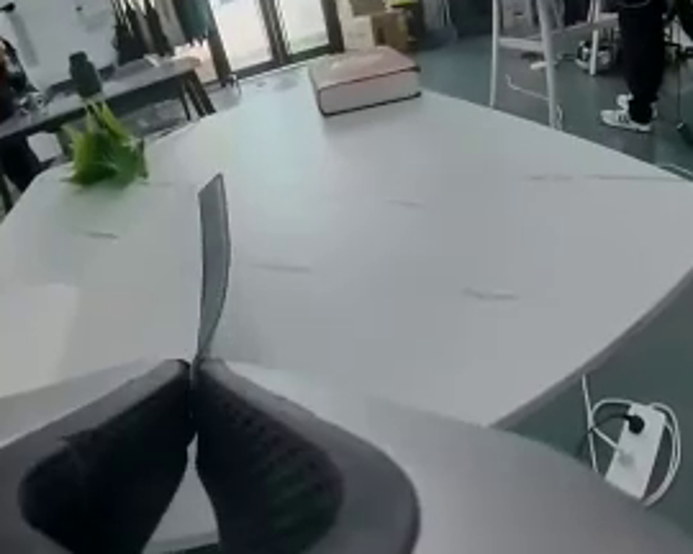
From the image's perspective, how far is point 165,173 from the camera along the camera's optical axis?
0.490 meters

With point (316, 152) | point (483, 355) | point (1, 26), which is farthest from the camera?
point (1, 26)

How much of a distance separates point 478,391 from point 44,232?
498 millimetres

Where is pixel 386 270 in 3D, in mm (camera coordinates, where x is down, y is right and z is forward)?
(-4, 29, 302)

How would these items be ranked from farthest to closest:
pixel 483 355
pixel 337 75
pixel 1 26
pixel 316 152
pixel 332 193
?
pixel 1 26, pixel 337 75, pixel 316 152, pixel 332 193, pixel 483 355

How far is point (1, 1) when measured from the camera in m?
2.133

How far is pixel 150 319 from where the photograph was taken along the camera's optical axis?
28.1cm

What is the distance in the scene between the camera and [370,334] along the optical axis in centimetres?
25.9

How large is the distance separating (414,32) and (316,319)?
16.267ft

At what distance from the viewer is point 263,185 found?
426 millimetres

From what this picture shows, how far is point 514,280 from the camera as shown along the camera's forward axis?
0.276 m

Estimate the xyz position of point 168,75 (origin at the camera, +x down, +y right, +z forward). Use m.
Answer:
(-0.850, -0.724, 1.370)

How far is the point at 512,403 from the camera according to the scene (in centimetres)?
21.4

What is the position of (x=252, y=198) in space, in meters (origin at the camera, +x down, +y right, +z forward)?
(-0.082, -0.098, 0.407)

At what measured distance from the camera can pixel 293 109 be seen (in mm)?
609

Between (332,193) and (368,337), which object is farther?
(332,193)

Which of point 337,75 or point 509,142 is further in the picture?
point 337,75

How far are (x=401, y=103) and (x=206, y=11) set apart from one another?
3978 millimetres

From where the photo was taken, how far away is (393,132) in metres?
0.482

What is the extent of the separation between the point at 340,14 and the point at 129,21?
264.9cm

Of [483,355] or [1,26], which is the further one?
[1,26]

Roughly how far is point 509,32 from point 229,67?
3.459 meters

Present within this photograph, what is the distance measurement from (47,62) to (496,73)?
416.7 cm
